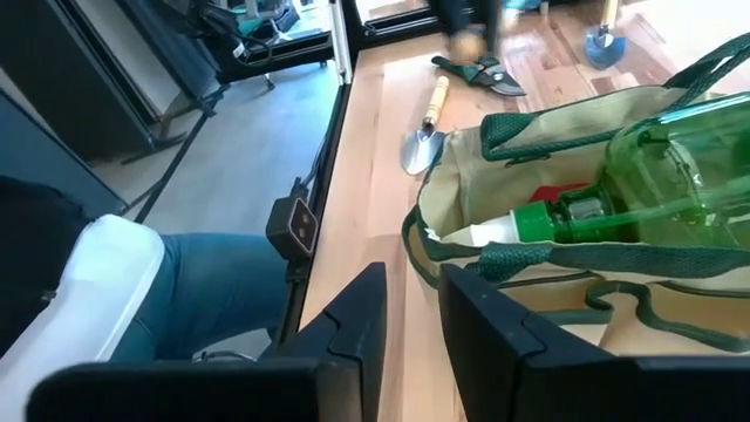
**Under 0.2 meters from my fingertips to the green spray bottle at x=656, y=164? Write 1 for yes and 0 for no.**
1

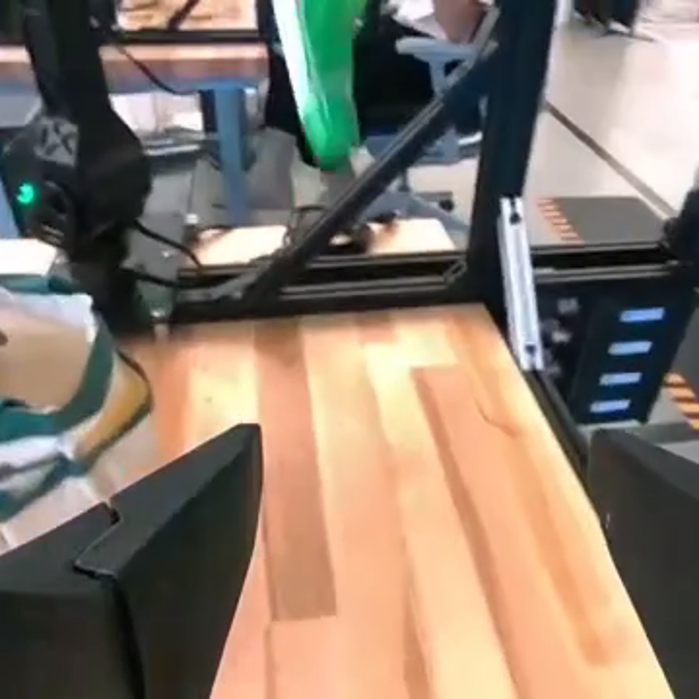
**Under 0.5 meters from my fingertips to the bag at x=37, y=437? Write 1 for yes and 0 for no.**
1

